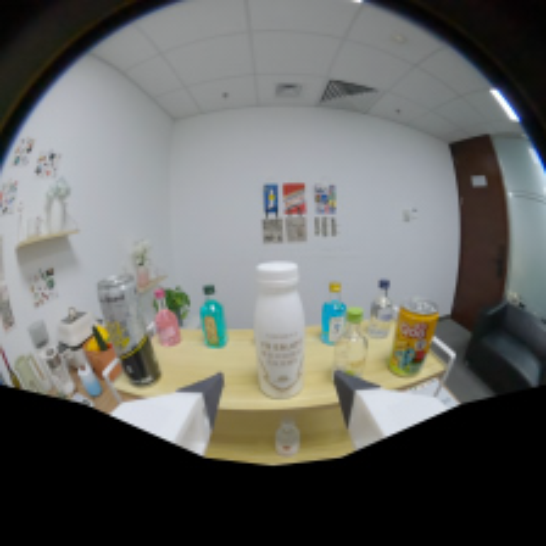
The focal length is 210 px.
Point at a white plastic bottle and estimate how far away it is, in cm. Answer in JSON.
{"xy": [279, 320], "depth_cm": 19.1}
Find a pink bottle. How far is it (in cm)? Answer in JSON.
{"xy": [166, 327], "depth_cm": 31.6}
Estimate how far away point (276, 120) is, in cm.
173.2
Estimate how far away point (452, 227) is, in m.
1.990
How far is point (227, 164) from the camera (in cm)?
183.4
